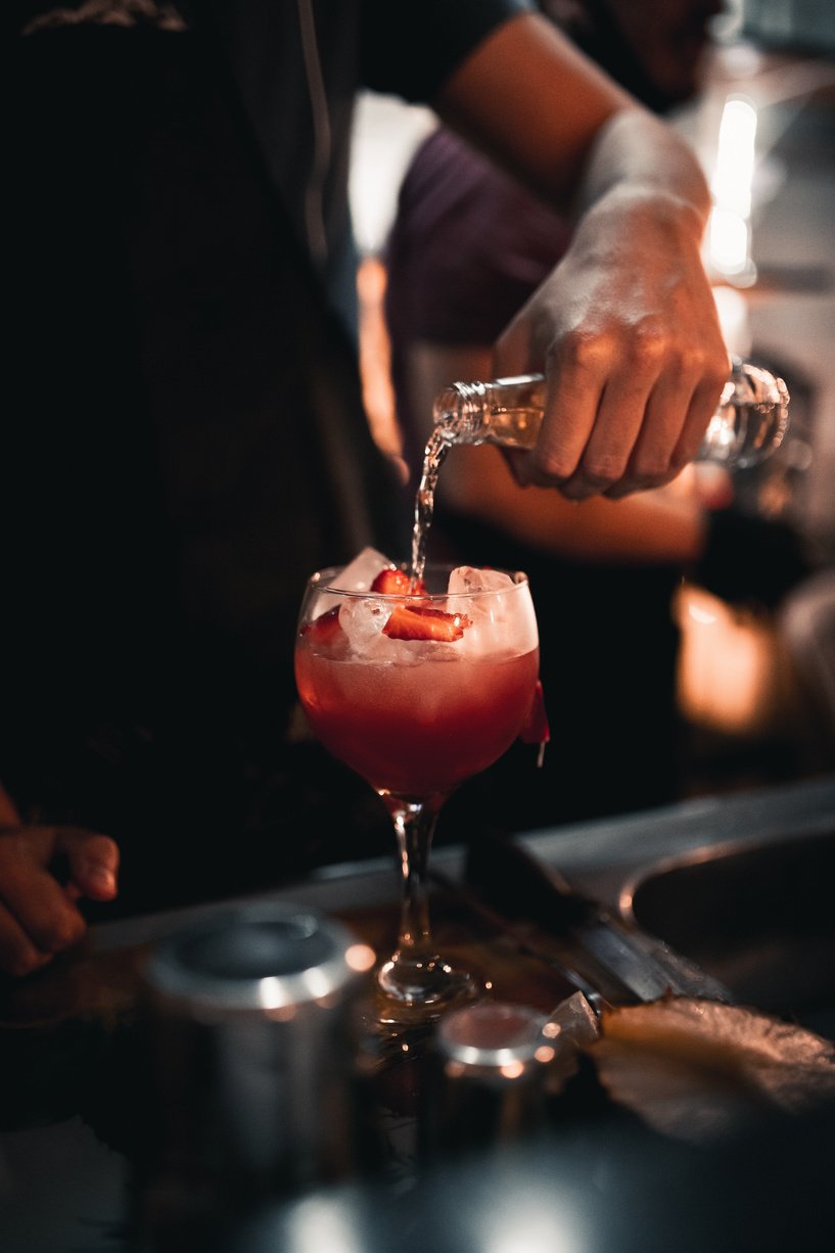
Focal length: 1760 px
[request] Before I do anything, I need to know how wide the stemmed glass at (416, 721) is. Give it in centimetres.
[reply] The stemmed glass at (416, 721) is roughly 9.1 centimetres across.
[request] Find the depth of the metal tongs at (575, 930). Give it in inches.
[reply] Seen from the camera, the metal tongs at (575, 930) lies at a depth of 29.9 inches.
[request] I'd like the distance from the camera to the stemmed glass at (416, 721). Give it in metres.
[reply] The stemmed glass at (416, 721) appears at a camera distance of 0.738 metres.
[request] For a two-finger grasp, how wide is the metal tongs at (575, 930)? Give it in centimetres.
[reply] The metal tongs at (575, 930) is roughly 3.3 centimetres across.
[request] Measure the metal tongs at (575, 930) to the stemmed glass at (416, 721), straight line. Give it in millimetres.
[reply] The stemmed glass at (416, 721) lies at a distance from the metal tongs at (575, 930) of about 117 millimetres.
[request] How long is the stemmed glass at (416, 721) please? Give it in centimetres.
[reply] The longest measurement of the stemmed glass at (416, 721) is around 19.3 centimetres.
